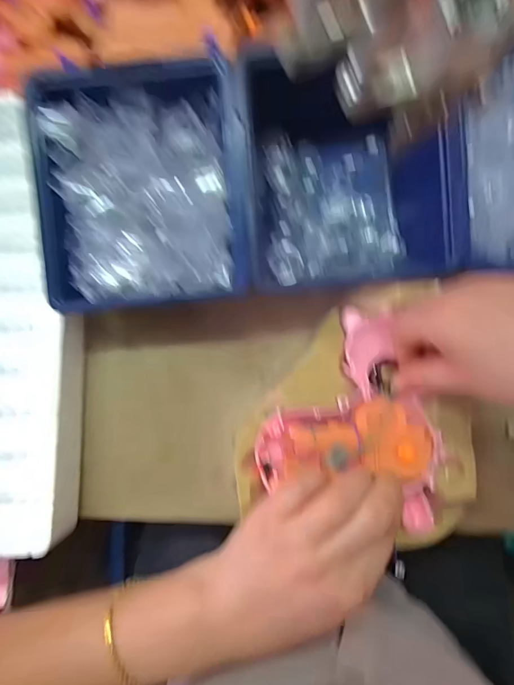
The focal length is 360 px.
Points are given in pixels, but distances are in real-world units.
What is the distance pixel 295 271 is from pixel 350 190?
3.67 inches

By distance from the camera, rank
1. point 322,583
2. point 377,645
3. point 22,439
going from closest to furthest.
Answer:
1. point 322,583
2. point 377,645
3. point 22,439

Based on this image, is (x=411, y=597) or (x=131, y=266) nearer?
(x=131, y=266)

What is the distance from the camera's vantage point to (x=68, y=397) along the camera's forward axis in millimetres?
269

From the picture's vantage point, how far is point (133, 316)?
0.993 ft

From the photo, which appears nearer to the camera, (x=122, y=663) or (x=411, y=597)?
(x=122, y=663)

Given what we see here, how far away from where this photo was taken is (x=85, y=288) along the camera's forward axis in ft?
0.835

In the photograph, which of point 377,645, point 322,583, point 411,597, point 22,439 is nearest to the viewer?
point 322,583

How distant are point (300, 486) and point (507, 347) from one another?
4.87 inches

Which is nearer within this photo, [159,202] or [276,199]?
[159,202]

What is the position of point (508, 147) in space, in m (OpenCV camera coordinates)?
(0.179, -0.139, 0.257)

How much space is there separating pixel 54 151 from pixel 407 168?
27.3cm

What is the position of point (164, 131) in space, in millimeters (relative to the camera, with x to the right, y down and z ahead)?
(-68, -156, 266)

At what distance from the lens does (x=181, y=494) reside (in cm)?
28.7

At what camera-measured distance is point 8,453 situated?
36.2 cm

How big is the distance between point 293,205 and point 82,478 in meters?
0.279

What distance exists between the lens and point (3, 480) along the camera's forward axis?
359 millimetres

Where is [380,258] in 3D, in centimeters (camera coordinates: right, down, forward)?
(10.1, -6.9, 29.6)

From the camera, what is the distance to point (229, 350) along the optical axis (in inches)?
12.00

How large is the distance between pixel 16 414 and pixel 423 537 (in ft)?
1.264

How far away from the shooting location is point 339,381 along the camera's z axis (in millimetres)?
249

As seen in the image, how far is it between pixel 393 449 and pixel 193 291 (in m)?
0.176

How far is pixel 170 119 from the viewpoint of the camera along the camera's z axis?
0.264m
